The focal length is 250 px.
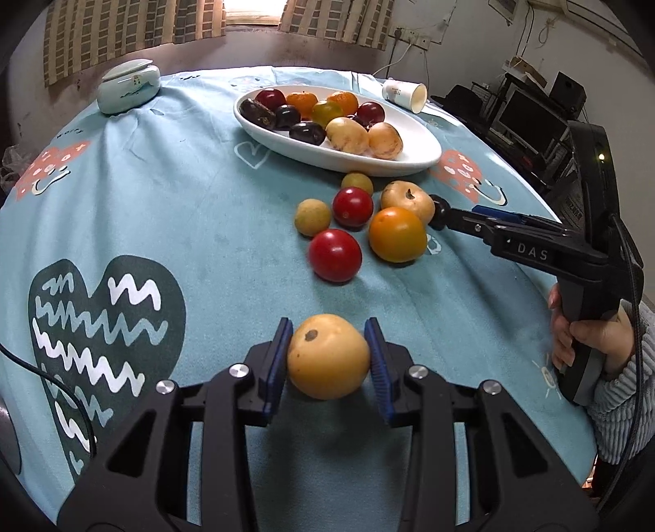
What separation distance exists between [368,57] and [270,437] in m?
1.32

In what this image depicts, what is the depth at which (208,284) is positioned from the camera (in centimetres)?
13.7

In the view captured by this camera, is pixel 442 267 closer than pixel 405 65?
Yes

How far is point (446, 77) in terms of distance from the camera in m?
1.03

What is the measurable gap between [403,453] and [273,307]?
0.11 m

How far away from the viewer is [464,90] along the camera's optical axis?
93.4 centimetres

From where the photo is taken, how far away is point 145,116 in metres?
0.26

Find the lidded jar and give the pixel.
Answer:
(129, 86)

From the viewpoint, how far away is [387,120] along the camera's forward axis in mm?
338

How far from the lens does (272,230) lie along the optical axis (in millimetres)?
174

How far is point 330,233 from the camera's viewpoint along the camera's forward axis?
14.8 centimetres

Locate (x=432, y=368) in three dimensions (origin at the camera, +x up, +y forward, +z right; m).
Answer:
(-0.065, 0.130, 0.062)

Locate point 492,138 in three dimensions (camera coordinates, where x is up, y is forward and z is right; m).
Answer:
(0.559, 0.883, 0.768)

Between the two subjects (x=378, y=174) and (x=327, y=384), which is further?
(x=378, y=174)

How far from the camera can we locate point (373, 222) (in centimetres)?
16.9

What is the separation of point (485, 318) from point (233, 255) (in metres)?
0.19

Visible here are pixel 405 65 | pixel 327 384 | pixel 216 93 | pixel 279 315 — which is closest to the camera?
pixel 327 384

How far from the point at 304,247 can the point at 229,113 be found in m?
0.25

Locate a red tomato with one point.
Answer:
(334, 255)
